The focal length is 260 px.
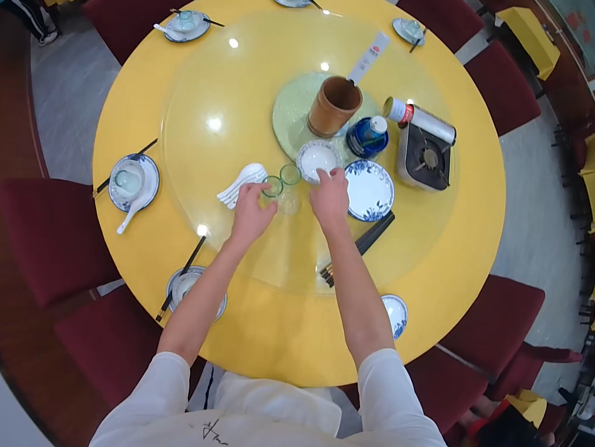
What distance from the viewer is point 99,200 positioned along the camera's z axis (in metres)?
0.576

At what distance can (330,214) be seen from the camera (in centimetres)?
51.7

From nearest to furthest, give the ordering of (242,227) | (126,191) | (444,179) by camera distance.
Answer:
(242,227)
(126,191)
(444,179)

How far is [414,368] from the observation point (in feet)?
2.404

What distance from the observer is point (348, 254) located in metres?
0.450

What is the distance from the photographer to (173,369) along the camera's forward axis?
0.292m

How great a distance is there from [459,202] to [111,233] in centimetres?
108.2

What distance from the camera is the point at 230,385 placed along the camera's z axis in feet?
1.850

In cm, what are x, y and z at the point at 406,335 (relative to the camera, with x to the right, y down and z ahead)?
(35.6, 35.5, 72.8)

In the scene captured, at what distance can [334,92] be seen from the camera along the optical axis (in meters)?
0.524

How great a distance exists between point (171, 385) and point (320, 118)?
25.26 inches

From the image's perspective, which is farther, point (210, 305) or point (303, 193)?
point (303, 193)

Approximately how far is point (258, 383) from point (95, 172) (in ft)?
2.454

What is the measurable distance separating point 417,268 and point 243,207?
1.847ft

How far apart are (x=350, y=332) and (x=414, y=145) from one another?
522 millimetres

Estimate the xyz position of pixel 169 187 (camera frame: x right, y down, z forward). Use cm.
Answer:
(-33.6, -9.4, 62.1)

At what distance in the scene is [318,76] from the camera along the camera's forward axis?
26.86 inches

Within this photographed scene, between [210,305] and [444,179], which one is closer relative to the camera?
[210,305]

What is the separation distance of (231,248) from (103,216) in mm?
447

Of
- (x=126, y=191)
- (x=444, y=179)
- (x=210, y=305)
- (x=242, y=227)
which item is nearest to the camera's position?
(x=210, y=305)

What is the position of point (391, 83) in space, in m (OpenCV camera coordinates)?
(0.357, -0.509, 0.811)

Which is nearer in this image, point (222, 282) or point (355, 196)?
point (222, 282)

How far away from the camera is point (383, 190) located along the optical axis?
675mm
